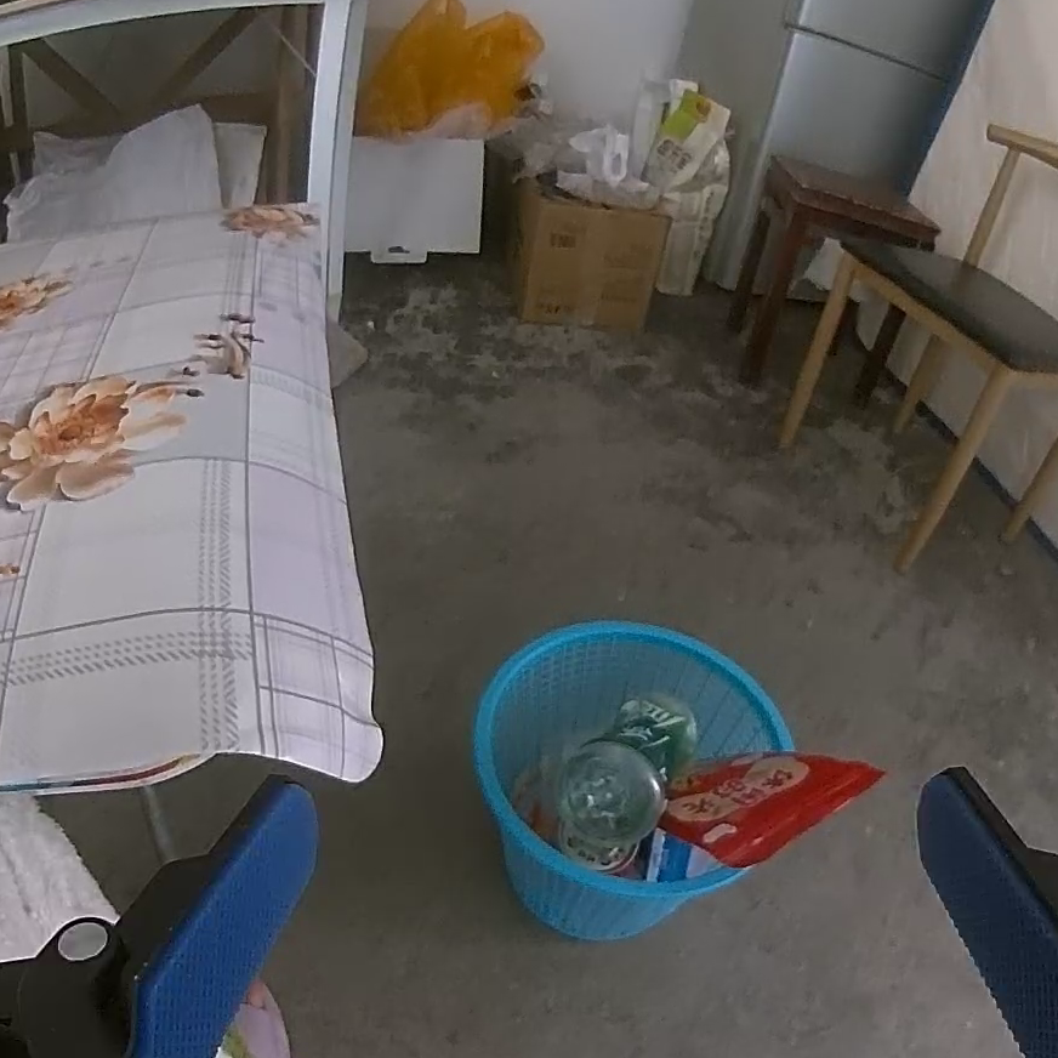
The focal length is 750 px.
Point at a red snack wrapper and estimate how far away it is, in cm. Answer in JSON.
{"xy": [744, 807], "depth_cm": 48.0}
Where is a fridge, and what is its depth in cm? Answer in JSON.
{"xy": [838, 1], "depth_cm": 127.6}
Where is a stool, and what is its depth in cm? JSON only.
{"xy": [818, 199], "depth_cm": 121.7}
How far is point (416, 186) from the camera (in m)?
1.487
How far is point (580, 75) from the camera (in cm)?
182.4
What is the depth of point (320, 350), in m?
0.432
